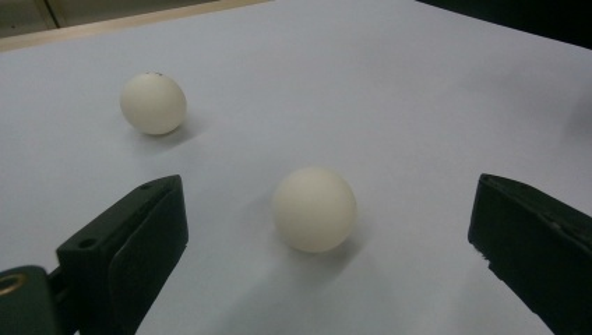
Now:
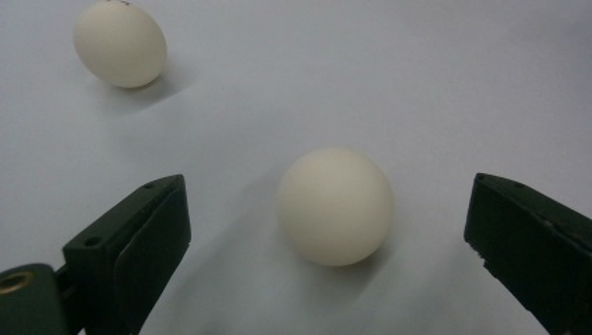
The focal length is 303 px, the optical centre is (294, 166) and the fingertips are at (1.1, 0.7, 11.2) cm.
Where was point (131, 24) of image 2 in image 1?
[161, 87]
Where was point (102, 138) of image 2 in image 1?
[135, 172]
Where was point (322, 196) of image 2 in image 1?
[301, 198]
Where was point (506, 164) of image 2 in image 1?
[452, 183]
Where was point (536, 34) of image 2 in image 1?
[478, 85]
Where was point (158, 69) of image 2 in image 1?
[179, 120]
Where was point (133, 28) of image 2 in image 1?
[162, 90]
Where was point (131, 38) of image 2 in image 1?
[162, 97]
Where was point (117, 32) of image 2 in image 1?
[152, 93]
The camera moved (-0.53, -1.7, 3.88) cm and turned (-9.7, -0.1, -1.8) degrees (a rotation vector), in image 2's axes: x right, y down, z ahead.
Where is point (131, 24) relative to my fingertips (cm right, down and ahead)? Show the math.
In image 1: (161, 87)
Lens distortion: small
With the camera's turn undone = (161, 87) rotated by (9.7, 0.1, 1.8) degrees = (157, 25)
Shift in x = 157 - 131 = 26 px
Pixels from centre = 157 - 294 = -137 px
Depth = (focal length * move right - pixels from centre * move ahead) / shift = (303 * (-0.53) - (-137) * 3.88) / 26 = (-160.59 - (-531.56)) / 26 = 370.97 / 26 = 14.3 cm
Right of the camera = (x - centre x) * depth / focal length = (131 - 294) * 14.3 / 303 = -7.7 cm
Down from the camera = (y - centre y) * depth / focal length = (24 - 166) * 14.3 / 303 = -6.7 cm
From the fingertips = (right, down, depth) - fingertips = (-7.7, -6.7, 14.3) - (1.1, 0.7, 11.2) = (-8.8, -7.4, 3.1) cm
If I closed now, would that point be between the fingertips? no
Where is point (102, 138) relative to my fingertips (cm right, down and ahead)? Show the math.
In image 1: (135, 172)
Lens distortion: small
With the camera's turn undone = (135, 172) rotated by (9.7, 0.1, 1.8) degrees = (134, 115)
Shift in x = 134 - 102 = 32 px
Pixels from centre = 134 - 294 = -160 px
Depth = (focal length * move right - pixels from centre * move ahead) / shift = (303 * (-0.53) - (-160) * 3.88) / 32 = (-160.59 - (-620.8)) / 32 = 460.21 / 32 = 14.4 cm
Right of the camera = (x - centre x) * depth / focal length = (102 - 294) * 14.4 / 303 = -9.1 cm
Down from the camera = (y - centre y) * depth / focal length = (138 - 166) * 14.4 / 303 = -1.3 cm
From the fingertips = (right, down, depth) - fingertips = (-9.1, -1.3, 14.4) - (1.1, 0.7, 11.2) = (-10.2, -2.0, 3.2) cm
If I closed now, would that point be between the fingertips? no
